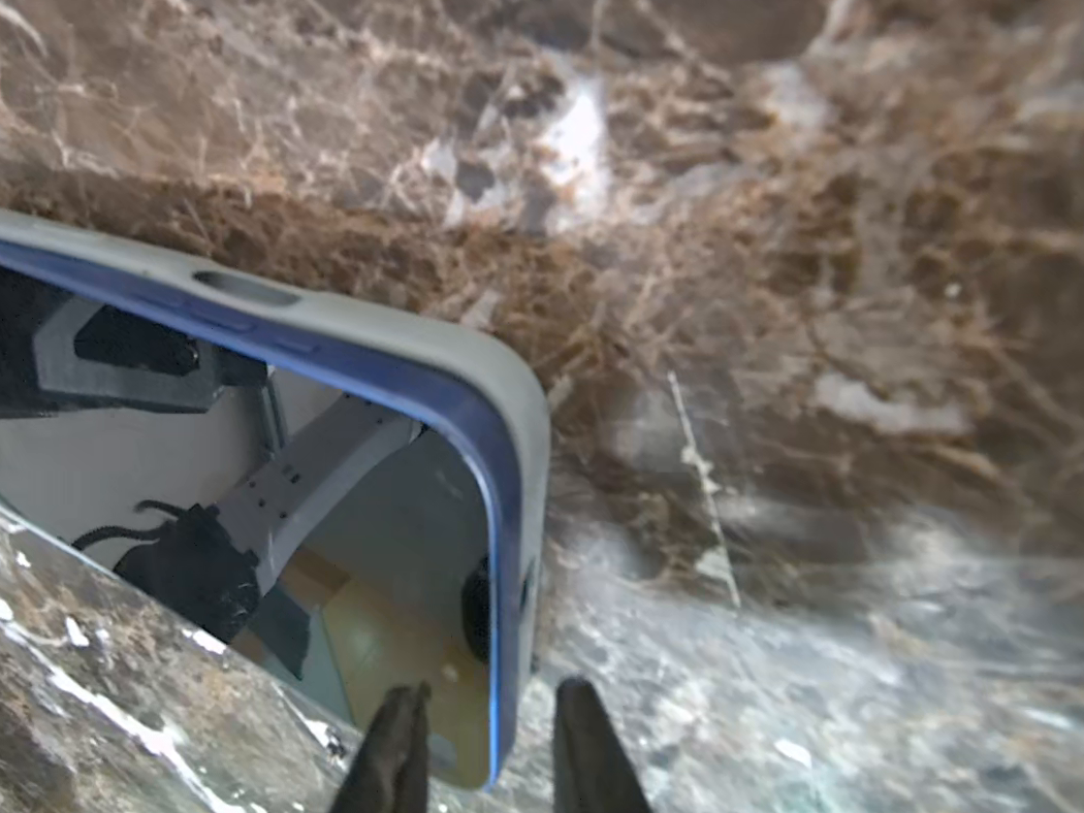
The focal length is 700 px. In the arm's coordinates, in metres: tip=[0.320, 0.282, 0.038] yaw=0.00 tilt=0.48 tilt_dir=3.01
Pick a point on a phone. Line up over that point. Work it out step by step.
Phone: pixel (280, 449)
Spot straight below the gripper: (517, 657)
Error right in the picture ≈ -0.044 m
Error up in the picture ≈ 0.021 m
Picture right, in the arm's axes = (cos(yaw), sin(yaw)) = (cos(0.00), sin(0.00)) = (1.000, 0.000)
Picture up, in the arm's axes = (-sin(yaw), cos(yaw)) = (0.000, 1.000)
Move = error right × picture right + error up × picture up = -0.044 × (1.000, 0.000) + 0.021 × (0.000, 1.000) = (-0.044, 0.021) m
New position = tip + move = (0.320, 0.282) + (-0.044, 0.021) = (0.276, 0.303) m
Distance to move = √((-0.044)² + 0.021²) = 0.049 m
Lined up before moving (within 0.02 m)? 0.049 ≥ 0.02, so no
